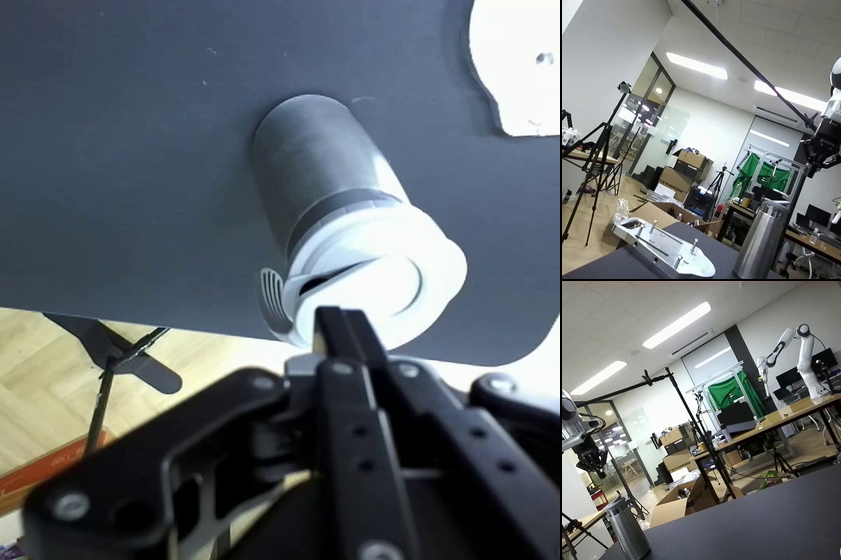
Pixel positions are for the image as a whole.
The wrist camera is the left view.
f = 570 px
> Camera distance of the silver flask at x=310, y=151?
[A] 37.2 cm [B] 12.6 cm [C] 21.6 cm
[A] 37.2 cm
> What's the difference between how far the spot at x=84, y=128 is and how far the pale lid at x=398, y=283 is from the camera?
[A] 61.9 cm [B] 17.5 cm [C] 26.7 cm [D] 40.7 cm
[B] 17.5 cm
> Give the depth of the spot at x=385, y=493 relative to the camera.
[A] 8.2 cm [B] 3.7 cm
[A] 8.2 cm
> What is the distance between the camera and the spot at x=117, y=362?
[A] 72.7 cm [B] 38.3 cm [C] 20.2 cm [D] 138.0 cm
[D] 138.0 cm
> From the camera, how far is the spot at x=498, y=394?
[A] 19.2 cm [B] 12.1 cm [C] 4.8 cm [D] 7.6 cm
[B] 12.1 cm
